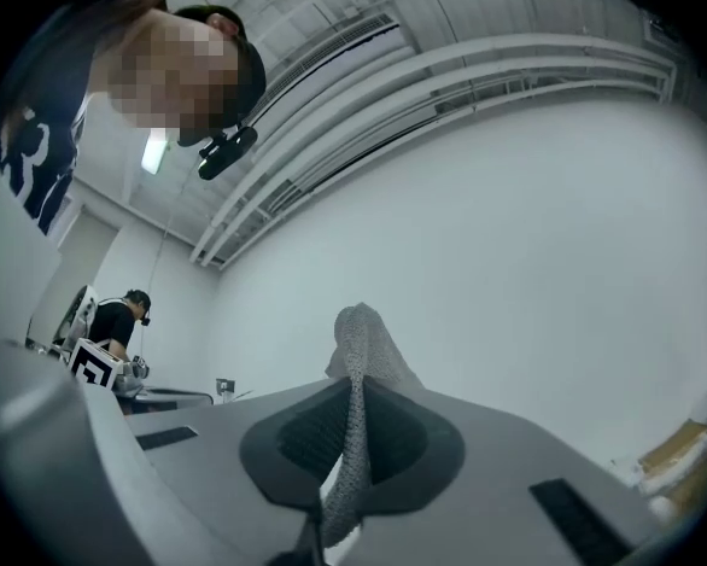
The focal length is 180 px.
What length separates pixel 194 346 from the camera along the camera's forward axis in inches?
80.91

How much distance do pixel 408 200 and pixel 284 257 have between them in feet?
3.649

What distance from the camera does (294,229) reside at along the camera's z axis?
1.624 metres

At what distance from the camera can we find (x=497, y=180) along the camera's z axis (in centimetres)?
67.3

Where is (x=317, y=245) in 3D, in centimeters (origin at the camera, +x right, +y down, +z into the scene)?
(-25.7, -27.1, 129.4)

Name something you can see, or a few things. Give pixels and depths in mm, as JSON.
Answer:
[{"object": "cloth", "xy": [360, 339], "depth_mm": 117}]

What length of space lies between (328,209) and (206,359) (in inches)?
99.80

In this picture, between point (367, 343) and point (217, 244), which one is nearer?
point (367, 343)

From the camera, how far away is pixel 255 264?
190.9 cm

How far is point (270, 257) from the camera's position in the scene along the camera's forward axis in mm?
1715

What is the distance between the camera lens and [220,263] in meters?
2.672

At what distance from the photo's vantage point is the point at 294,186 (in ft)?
5.175

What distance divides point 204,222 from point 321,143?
86.93 inches

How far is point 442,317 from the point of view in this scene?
2.078ft

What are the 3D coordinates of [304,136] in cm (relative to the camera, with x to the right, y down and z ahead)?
(-37.3, -110.9, 115.3)

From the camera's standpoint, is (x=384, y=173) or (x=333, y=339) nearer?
(x=333, y=339)

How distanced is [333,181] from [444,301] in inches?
52.68

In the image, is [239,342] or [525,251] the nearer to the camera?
[525,251]
